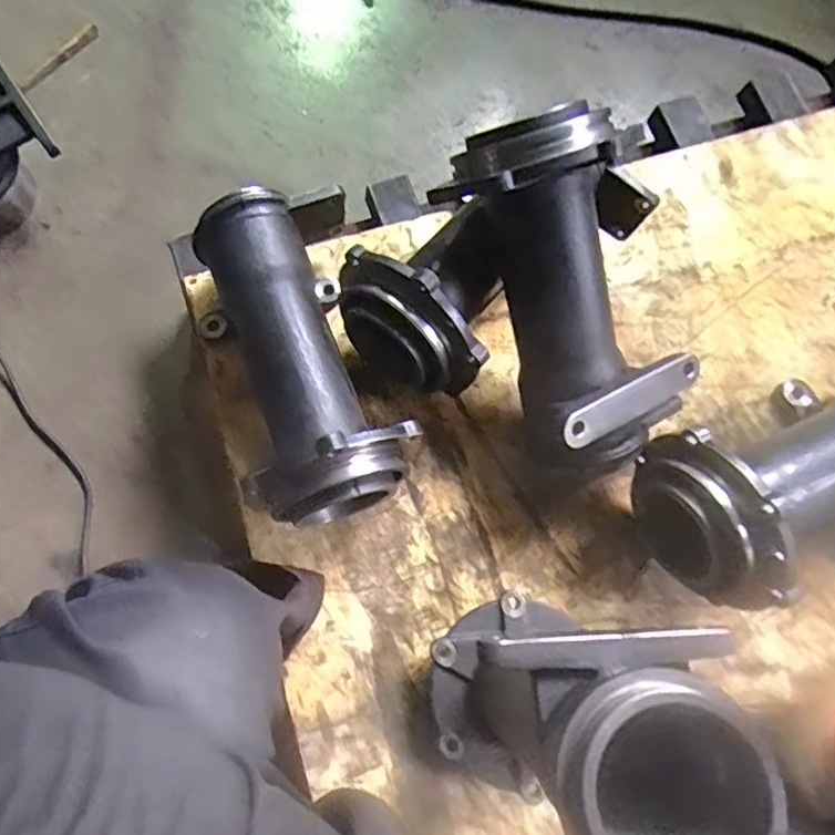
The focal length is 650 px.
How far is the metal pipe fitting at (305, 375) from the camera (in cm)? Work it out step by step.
Edge pixels: (201, 213), (372, 505)
True span ≈ 31.1 cm
Apparent span = √((372 - 201)² + (505 - 213)²) = 338 px
Depth = focal length × true span / apparent span = 650 × 31.1 / 338 = 59.8 cm
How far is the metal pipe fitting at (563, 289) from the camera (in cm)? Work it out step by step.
Edge pixels: (492, 128), (626, 464)
True span ≈ 31.3 cm
Apparent span = √((626 - 492)² + (464 - 128)²) = 362 px
Depth = focal length × true span / apparent span = 650 × 31.3 / 362 = 56.2 cm
